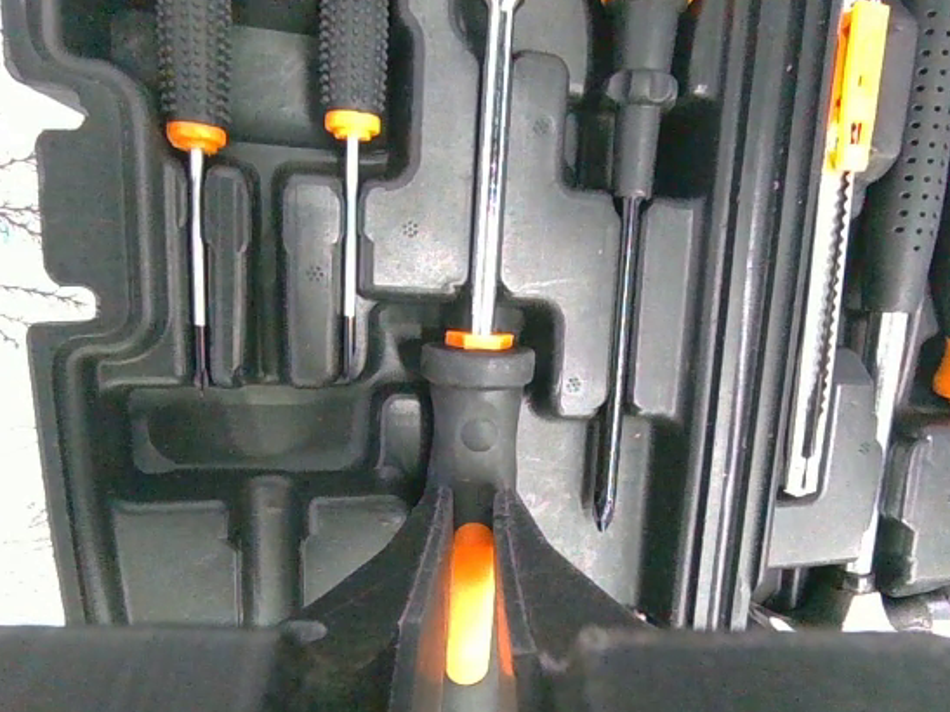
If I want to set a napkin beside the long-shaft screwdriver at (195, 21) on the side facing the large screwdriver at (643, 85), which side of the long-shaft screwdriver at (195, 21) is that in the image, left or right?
right
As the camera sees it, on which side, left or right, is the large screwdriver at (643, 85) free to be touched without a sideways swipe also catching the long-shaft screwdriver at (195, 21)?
right
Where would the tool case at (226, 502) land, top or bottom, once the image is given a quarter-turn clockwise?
top
